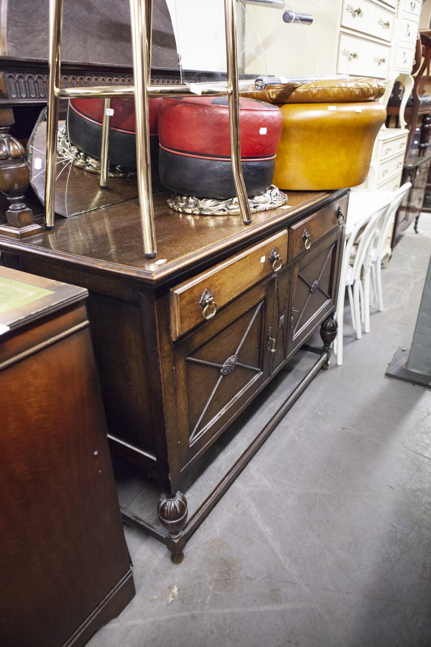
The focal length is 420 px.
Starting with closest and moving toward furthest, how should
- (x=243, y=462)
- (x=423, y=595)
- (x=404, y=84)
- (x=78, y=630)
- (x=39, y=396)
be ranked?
1. (x=39, y=396)
2. (x=78, y=630)
3. (x=423, y=595)
4. (x=243, y=462)
5. (x=404, y=84)

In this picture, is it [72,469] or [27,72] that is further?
[27,72]

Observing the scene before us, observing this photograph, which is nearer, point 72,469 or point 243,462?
point 72,469

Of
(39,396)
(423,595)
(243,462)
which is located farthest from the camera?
(243,462)

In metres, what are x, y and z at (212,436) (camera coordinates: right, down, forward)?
(-0.01, 0.35, 1.29)

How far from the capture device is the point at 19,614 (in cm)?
85

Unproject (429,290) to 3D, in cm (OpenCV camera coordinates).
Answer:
(103, -16, 203)

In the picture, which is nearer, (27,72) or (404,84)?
(27,72)

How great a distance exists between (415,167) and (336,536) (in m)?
3.47

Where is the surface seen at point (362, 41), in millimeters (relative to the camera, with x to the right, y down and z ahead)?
(835, -1603, 2395)

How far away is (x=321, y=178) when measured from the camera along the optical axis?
1.58 m

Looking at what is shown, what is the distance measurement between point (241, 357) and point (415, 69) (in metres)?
3.56

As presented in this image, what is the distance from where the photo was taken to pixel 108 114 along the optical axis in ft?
4.23

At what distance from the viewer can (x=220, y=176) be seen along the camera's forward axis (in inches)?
46.8

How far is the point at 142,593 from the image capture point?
1.23 m

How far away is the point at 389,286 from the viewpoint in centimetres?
330

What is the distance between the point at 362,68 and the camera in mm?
2471

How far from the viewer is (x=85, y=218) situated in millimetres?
1248

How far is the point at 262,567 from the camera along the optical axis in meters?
1.30

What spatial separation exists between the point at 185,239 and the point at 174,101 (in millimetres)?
420

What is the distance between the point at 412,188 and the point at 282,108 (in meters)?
2.94

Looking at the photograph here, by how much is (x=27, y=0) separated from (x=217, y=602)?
175cm

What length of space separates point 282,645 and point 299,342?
104cm
